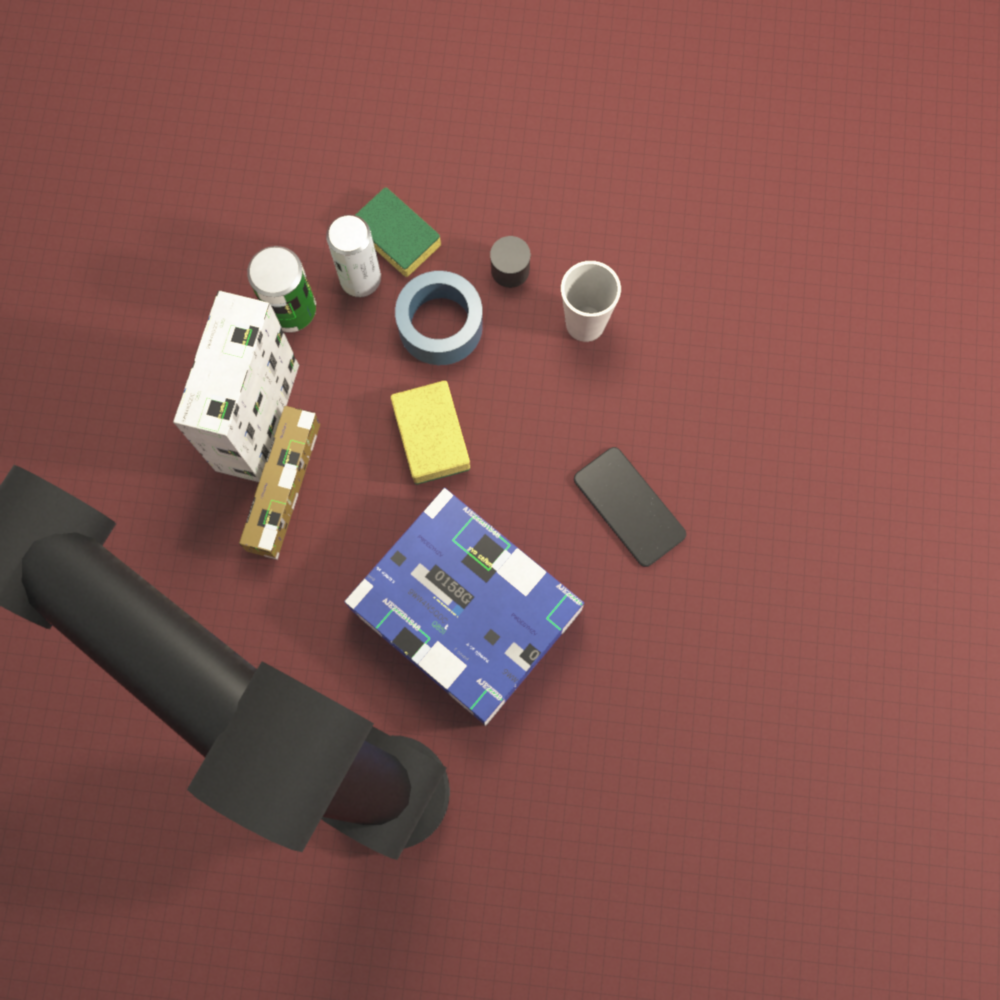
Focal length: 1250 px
The distance of the phone near (630, 506) from the box near (464, 605) is about 25 centimetres.
The z-distance from the camera to the phone near (630, 506) is 155 centimetres.
In camera coordinates, the sponge near (398, 232) has a depth of 161 centimetres.
